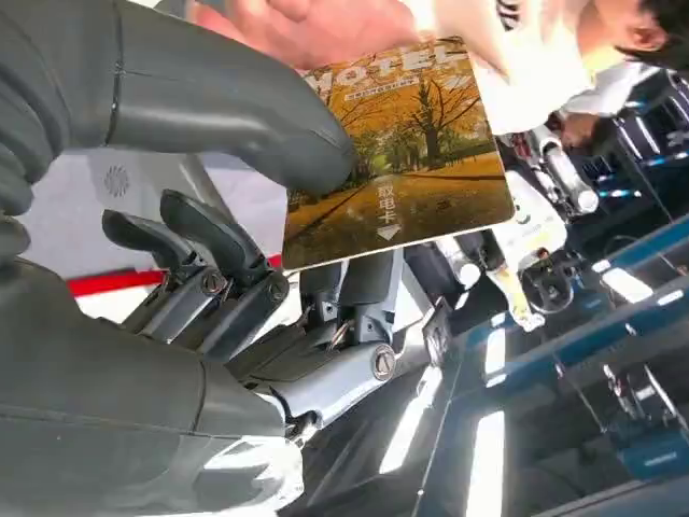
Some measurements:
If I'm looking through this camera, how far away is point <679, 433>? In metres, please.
roughly 1.728 metres

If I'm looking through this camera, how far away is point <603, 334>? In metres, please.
roughly 3.895 metres

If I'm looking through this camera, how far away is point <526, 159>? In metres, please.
roughly 1.998 metres

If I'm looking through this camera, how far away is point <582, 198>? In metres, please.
roughly 1.928 metres

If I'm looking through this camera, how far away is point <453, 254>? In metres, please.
roughly 1.996 metres

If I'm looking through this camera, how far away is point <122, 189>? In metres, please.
roughly 1.386 metres

